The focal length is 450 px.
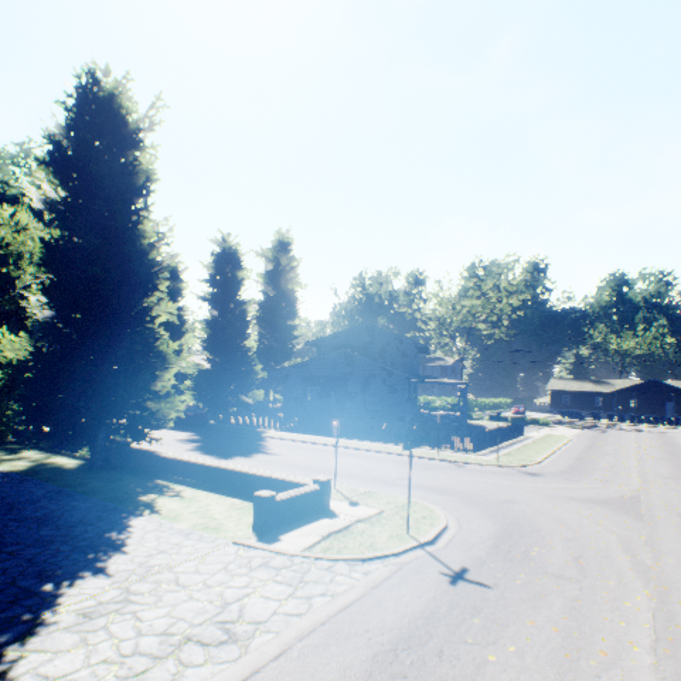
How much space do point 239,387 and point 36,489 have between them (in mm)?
22255

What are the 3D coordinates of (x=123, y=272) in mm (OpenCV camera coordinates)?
(-8276, -2529, 17416)

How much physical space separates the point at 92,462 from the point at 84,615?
12494 millimetres

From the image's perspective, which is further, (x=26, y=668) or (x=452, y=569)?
(x=452, y=569)

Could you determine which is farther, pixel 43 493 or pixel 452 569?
pixel 43 493

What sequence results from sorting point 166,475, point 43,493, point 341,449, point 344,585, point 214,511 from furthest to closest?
point 341,449 > point 166,475 > point 43,493 > point 214,511 > point 344,585

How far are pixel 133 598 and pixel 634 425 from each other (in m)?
66.8

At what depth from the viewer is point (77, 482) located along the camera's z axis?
1526 cm

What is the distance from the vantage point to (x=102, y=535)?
10.2 m

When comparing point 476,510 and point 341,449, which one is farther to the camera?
point 341,449

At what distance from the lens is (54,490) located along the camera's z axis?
14012mm

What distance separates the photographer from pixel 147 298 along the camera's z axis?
19.2 m

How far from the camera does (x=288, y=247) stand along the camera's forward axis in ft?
216

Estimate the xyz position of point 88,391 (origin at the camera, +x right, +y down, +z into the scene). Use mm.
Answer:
(-9069, 1885, 16106)

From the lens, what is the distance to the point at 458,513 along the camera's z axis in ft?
44.2

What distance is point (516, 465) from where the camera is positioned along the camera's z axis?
73.7 feet

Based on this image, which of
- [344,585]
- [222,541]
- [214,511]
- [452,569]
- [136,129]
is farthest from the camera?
[136,129]

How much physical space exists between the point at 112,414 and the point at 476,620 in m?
15.0

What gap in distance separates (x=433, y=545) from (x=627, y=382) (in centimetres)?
8354

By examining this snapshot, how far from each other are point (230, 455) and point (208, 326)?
1718 centimetres

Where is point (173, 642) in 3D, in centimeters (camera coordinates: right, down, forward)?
(-234, 424, 605)

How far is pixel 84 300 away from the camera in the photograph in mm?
17075

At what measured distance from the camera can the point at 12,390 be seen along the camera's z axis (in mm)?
15724
